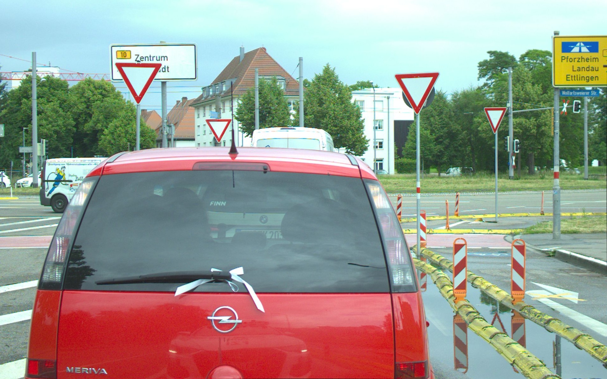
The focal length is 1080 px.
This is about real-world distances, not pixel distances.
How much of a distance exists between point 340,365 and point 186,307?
601 millimetres

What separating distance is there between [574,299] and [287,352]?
1001 centimetres

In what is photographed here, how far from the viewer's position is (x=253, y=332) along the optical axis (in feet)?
12.9

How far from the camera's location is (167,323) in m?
3.88

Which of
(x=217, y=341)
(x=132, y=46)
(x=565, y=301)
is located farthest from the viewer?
(x=132, y=46)

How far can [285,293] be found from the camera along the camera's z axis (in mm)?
3951

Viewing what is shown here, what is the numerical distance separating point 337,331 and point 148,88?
1546 cm

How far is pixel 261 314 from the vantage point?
3.94 meters

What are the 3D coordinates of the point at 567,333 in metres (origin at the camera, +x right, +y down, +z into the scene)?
(2.49, 1.38, 10.12)

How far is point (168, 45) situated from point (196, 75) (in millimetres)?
860

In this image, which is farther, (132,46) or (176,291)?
(132,46)

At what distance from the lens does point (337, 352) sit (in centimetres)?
395

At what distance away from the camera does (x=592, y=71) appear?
23.2 m

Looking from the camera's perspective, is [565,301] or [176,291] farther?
[565,301]

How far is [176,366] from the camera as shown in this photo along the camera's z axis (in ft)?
12.9

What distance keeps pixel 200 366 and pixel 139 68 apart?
15.6 m

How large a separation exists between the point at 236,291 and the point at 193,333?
22 cm

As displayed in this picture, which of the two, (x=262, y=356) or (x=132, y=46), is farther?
(x=132, y=46)

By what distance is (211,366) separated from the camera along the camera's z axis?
12.8 feet

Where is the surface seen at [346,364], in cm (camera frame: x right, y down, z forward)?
(16, 65, 396)

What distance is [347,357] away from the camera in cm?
397

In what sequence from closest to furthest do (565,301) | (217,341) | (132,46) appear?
(217,341) < (565,301) < (132,46)

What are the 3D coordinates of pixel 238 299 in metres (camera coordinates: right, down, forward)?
(-0.23, 0.42, 4.00)
